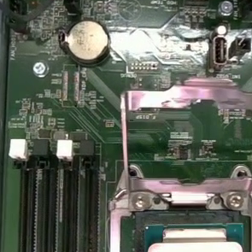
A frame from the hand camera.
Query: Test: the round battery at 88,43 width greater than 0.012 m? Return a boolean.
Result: True
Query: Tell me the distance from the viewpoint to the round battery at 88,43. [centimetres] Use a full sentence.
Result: The round battery at 88,43 is at a depth of 16.7 cm.
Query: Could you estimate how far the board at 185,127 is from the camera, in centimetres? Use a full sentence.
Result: In this image, the depth of the board at 185,127 is roughly 17.4 cm.
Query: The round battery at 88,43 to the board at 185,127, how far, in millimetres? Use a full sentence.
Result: Measured in 3D, the distance from the round battery at 88,43 to the board at 185,127 is 63 mm.
